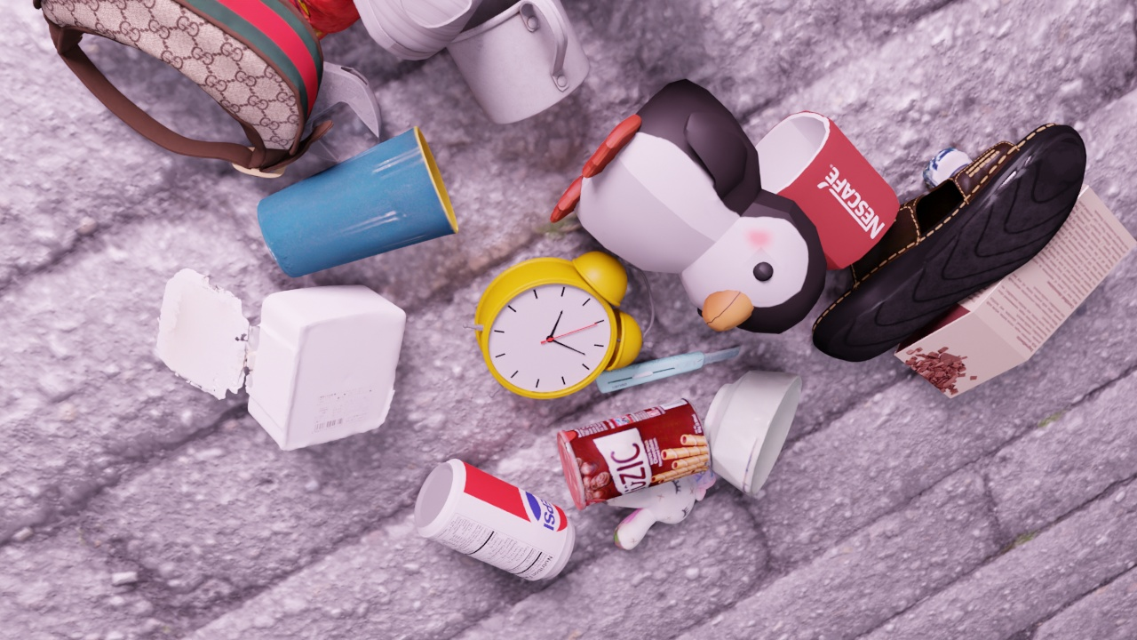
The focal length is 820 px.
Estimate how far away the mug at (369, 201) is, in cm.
56.9
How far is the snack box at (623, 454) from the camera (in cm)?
72.4
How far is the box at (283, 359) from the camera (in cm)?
60.2
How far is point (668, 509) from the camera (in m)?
0.758
